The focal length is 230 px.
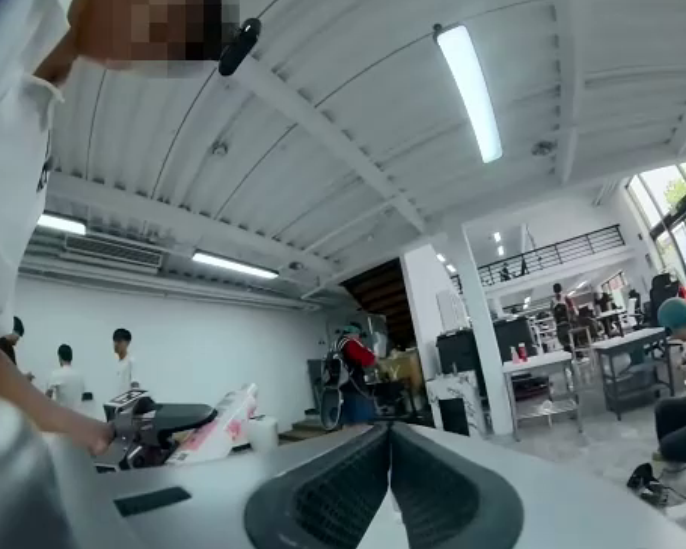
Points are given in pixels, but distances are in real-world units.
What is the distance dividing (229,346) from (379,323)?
8.691 feet

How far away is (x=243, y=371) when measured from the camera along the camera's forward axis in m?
3.72

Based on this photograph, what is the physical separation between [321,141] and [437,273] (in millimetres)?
3812

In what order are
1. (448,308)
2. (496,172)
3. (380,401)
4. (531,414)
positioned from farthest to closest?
(448,308) → (380,401) → (496,172) → (531,414)

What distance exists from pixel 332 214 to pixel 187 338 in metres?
2.91

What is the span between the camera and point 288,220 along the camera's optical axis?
291.3 cm

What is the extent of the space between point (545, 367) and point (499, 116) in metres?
2.43

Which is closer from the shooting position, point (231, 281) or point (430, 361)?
point (430, 361)

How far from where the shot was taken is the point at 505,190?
2427 mm

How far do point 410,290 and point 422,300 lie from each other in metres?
0.36

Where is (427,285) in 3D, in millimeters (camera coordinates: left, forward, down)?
(-1489, 3865, 177)

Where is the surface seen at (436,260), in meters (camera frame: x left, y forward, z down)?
(-2.113, 4.956, -0.373)

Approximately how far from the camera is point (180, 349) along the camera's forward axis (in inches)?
124.10

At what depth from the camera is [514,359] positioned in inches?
77.79

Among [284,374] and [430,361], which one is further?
[284,374]

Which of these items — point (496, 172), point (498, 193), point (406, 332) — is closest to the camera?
point (496, 172)

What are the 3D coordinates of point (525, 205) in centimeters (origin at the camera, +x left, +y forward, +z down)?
(-225.0, 233.5, -97.6)

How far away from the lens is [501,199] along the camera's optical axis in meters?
2.45

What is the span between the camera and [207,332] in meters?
3.57

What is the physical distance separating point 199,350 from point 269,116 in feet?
11.12

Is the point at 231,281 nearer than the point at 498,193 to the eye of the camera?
No

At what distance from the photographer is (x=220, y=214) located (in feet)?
8.54

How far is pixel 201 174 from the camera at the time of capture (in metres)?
2.05
